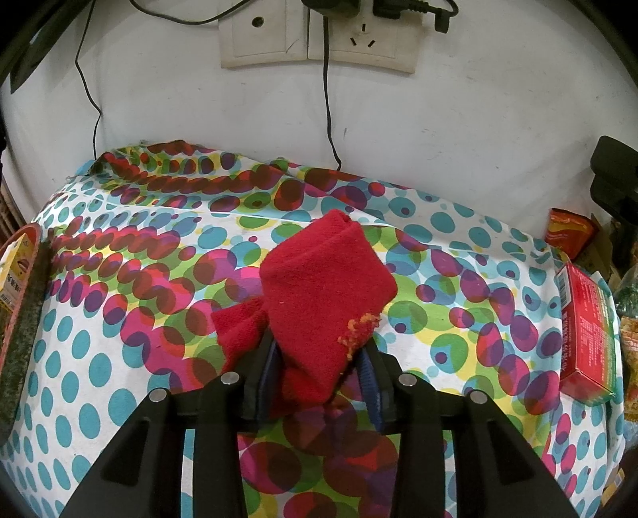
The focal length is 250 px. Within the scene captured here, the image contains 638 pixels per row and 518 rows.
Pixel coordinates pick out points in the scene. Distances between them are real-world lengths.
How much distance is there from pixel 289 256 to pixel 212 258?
0.10m

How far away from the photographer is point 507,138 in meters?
0.14

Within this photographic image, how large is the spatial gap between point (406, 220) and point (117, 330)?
23.9cm

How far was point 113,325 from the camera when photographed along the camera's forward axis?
0.12 meters

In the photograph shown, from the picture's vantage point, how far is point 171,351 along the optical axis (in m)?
0.12

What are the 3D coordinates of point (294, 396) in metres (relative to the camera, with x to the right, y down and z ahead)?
(-0.010, 0.054, 0.095)

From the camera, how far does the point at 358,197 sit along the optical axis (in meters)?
0.21

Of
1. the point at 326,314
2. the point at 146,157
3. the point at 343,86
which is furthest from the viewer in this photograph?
the point at 146,157

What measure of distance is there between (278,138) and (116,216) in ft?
0.66

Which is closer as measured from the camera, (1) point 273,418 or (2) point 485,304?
(1) point 273,418

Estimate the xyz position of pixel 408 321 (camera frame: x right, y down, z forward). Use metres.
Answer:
(0.053, 0.030, 0.135)

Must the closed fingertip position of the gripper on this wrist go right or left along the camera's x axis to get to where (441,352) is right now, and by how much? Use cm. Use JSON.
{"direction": "right", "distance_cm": 6.8}

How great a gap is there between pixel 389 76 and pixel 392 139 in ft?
0.19

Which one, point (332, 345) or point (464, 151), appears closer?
point (332, 345)

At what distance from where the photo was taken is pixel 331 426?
99 mm

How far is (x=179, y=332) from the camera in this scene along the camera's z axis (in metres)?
0.13

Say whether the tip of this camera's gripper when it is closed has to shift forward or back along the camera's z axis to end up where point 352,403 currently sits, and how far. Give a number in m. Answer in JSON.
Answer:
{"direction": "back", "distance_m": 0.022}

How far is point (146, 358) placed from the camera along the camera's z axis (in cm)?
11.4

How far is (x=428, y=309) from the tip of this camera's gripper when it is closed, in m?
0.07

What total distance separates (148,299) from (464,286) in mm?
221

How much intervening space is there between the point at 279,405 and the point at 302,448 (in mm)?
26

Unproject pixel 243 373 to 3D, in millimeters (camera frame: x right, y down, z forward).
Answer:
(-27, 37, 79)

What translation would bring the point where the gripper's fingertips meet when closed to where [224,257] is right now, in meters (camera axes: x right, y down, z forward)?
(-0.068, -0.045, 0.036)

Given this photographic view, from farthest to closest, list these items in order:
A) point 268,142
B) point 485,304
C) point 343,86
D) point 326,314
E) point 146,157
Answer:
1. point 146,157
2. point 268,142
3. point 343,86
4. point 485,304
5. point 326,314

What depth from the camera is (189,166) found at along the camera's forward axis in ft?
0.82

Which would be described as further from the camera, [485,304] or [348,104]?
[348,104]

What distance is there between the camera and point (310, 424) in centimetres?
10.0
